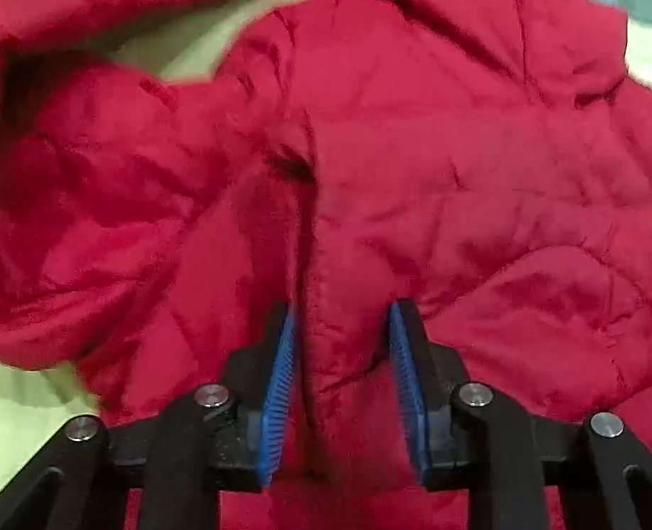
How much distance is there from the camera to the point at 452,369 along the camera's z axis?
86 mm

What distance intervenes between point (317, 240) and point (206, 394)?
0.208 feet

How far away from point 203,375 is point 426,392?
7.0 cm

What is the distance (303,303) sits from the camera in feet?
0.408

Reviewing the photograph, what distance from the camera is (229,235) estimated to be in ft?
0.443

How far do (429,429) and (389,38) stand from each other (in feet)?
0.622

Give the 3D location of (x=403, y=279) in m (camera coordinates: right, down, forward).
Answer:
(0.024, 0.005, 0.135)

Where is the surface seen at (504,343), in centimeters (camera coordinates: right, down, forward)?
(6.0, 2.8, 14.1)

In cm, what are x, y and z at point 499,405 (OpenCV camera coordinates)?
(3.0, 2.6, 7.1)

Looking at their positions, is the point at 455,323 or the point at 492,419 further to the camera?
the point at 455,323

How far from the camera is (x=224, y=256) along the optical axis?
0.436ft

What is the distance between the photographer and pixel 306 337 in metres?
0.124

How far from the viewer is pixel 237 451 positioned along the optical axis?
69mm

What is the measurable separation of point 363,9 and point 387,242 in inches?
5.93

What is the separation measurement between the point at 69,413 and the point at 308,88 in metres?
0.176

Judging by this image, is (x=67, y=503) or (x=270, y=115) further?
(x=270, y=115)

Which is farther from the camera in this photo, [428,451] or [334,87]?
[334,87]

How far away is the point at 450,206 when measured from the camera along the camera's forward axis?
14.4cm

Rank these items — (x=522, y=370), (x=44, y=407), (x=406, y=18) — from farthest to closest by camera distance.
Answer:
(x=406, y=18)
(x=44, y=407)
(x=522, y=370)

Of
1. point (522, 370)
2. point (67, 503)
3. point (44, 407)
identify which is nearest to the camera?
point (67, 503)

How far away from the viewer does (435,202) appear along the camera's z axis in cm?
14.3

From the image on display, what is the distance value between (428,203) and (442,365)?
2.71 inches

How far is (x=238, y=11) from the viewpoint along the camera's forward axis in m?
0.249
